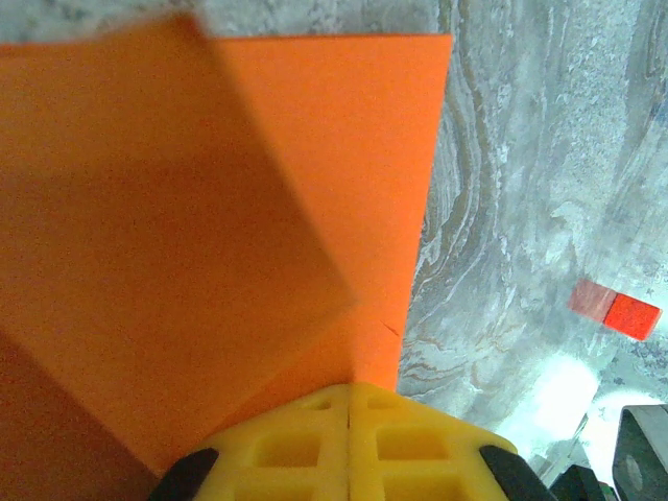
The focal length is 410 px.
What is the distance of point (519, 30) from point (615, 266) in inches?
9.89

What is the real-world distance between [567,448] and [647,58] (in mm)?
575

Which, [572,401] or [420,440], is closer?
[420,440]

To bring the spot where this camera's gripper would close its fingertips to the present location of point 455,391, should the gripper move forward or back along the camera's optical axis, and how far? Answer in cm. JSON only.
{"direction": "forward", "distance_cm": 5.4}

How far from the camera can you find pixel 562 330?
0.778 ft

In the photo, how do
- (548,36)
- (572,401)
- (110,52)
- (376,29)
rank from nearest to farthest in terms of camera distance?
(110,52), (376,29), (548,36), (572,401)

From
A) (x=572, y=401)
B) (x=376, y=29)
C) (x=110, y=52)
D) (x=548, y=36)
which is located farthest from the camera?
(x=572, y=401)

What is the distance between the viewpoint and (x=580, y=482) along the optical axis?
0.17 m

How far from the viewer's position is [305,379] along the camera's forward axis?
7.9 centimetres

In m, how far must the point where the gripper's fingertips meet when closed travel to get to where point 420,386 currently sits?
0.04

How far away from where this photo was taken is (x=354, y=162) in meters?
0.07

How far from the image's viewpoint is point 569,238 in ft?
0.57

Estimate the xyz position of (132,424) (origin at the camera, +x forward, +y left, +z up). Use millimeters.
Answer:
(56, 29, -24)

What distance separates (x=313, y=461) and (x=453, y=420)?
0.082ft

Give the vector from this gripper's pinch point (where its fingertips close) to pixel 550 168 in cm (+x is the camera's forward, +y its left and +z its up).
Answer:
(3.6, -6.6, 6.1)

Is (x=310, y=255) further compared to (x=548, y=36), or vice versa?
(x=548, y=36)

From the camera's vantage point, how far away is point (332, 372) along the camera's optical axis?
0.08 meters

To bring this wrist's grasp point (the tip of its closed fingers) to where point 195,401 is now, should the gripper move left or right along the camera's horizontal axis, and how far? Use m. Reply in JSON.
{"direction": "left", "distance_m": 0.023}

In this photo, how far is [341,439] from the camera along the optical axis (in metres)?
0.07

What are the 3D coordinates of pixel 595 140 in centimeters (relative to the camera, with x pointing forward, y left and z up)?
(14.9, -9.4, 4.1)

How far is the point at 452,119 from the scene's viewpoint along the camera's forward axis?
82 millimetres

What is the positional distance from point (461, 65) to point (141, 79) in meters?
0.06

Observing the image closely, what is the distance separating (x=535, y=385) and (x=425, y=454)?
0.21 meters

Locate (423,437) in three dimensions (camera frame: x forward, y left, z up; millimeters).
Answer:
(69, -14, -32)

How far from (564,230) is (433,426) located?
12.8 cm

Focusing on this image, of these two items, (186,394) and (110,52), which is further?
(186,394)

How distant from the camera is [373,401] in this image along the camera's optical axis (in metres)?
0.08
